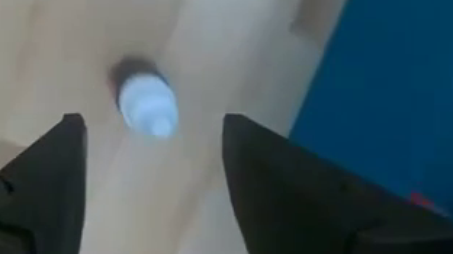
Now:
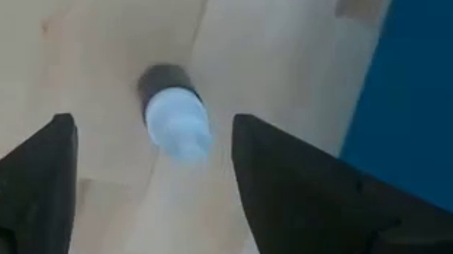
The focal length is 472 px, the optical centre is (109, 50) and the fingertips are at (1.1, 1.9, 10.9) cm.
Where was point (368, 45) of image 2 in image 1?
[313, 61]
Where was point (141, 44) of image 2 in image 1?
[116, 36]
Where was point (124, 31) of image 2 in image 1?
[104, 21]
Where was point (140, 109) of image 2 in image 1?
[112, 92]
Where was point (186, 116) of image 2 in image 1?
[157, 102]
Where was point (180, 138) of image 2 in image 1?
[151, 121]
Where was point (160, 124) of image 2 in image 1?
[132, 107]
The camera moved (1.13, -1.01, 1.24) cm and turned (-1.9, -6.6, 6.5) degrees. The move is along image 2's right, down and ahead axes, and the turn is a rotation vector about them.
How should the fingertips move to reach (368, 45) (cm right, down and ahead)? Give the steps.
In image 1: (313, 61)
Lens distortion: small
Corrected for the turn = (313, 61) rotated by (1.9, 6.6, -6.5) degrees = (380, 18)
Shift in y = 18 - 45 = -27 px
Pixels from centre = 18 - 50 = -32 px
Depth = (focal length × move down - pixels from centre × move ahead) / shift = (472 × (-1.01) - (-32) × 1.24) / (-27) = (-476.72 - (-39.68)) / (-27) = -437.04 / (-27) = 16.2 cm
Right of the camera = (x - centre x) × depth / focal length = (368 - 109) × 16.2 / 472 = 8.9 cm
Down from the camera = (y - centre y) × depth / focal length = (45 - 50) × 16.2 / 472 = -0.2 cm
Offset = (right, down, depth) - fingertips = (8.9, -0.2, 16.2) - (1.1, 1.9, 10.9) = (7.8, -2.1, 5.3) cm
Between the fingers? no
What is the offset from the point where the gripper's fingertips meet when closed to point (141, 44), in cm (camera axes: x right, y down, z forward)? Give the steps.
In image 1: (116, 36)
Lens distortion: small
Corrected for the turn = (116, 36) rotated by (1.9, 6.6, -6.5) degrees = (168, 16)
Shift in y = 16 - 44 = -28 px
Pixels from centre = 16 - 50 = -34 px
Depth = (focal length × move down - pixels from centre × move ahead) / shift = (472 × (-1.01) - (-34) × 1.24) / (-28) = (-476.72 - (-42.16)) / (-28) = -434.56 / (-28) = 15.5 cm
Right of the camera = (x - centre x) × depth / focal length = (141 - 109) × 15.5 / 472 = 1.1 cm
Down from the camera = (y - centre y) × depth / focal length = (44 - 50) × 15.5 / 472 = -0.2 cm
Offset = (right, down, depth) - fingertips = (1.1, -0.2, 15.5) - (1.1, 1.9, 10.9) = (0.0, -2.1, 4.6) cm
Between the fingers? no
